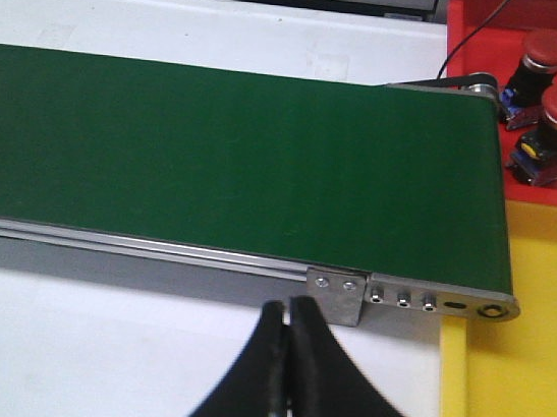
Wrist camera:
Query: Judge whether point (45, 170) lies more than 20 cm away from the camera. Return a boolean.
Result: true
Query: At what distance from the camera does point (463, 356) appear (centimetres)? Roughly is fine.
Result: 29 cm
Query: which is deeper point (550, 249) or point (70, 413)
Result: point (550, 249)
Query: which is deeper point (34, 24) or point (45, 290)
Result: point (34, 24)
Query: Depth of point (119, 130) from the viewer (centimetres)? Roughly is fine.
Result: 34 cm
